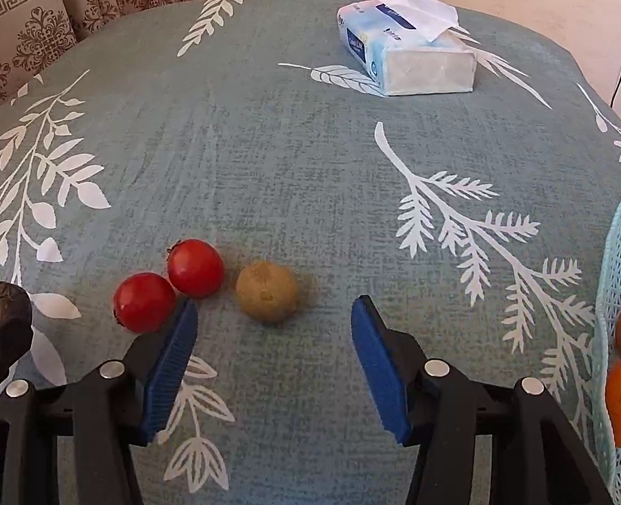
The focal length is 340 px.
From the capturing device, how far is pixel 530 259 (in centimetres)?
16.5

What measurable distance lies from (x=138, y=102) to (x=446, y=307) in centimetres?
29.3

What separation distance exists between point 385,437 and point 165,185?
18.9cm

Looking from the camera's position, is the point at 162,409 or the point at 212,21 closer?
the point at 162,409

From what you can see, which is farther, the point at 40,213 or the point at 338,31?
the point at 338,31

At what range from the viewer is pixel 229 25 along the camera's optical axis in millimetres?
340

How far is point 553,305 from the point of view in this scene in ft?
0.488

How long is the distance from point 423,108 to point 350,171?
96 mm

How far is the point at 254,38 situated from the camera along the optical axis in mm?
318

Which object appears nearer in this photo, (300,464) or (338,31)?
(300,464)

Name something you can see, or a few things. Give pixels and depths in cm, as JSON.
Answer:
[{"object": "brown kiwi-like fruit", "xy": [267, 293], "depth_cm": 13.6}, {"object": "tissue box", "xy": [408, 46], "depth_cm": 21.7}]

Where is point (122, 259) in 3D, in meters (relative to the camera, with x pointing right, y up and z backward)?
(-0.104, -0.006, -0.170)

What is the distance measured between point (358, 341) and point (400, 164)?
5.22 inches

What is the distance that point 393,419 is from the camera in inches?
2.99

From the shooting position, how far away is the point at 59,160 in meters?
0.221

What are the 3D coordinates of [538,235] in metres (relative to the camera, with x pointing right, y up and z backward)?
(0.140, 0.006, -0.174)

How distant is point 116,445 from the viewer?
51mm

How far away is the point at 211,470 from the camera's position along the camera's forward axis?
11.3cm
